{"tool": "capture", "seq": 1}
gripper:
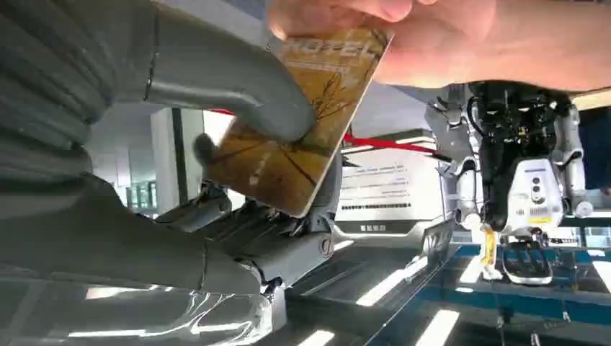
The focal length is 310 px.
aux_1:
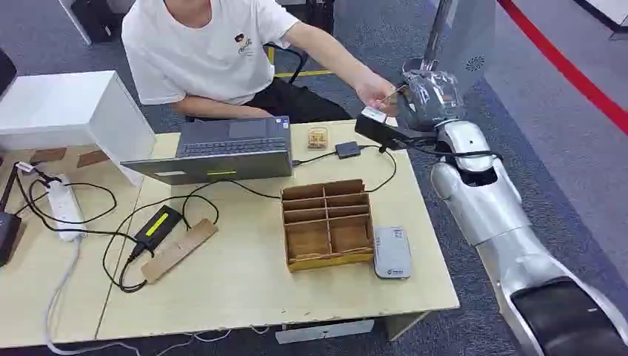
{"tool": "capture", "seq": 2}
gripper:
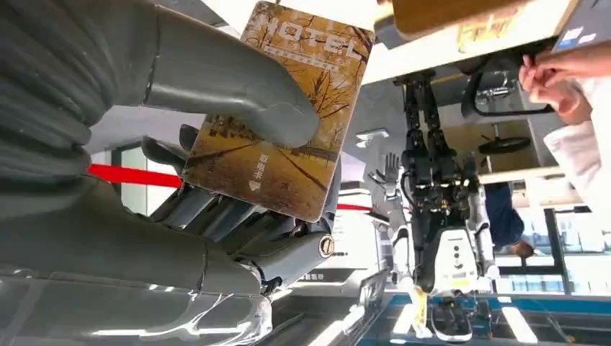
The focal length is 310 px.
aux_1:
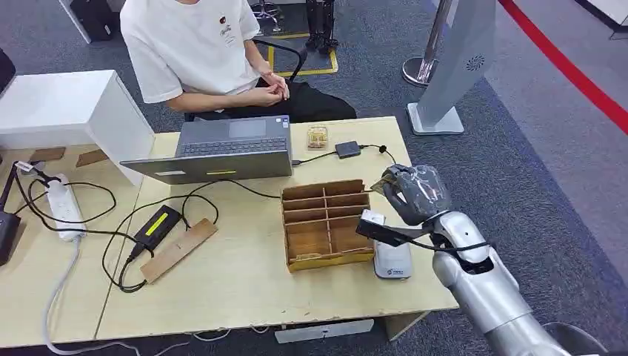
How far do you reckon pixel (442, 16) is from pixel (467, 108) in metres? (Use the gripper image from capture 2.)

Just about 0.88m.

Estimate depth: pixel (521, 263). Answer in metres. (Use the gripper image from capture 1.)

Looks like 1.68m.

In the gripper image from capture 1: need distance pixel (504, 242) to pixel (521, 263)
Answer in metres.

That's roughly 0.13m.

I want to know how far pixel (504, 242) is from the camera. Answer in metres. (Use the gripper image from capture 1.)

Roughly 1.74m from the viewpoint.

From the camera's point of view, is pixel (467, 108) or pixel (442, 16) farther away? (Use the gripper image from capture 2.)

Pixel (467, 108) is the farther one.

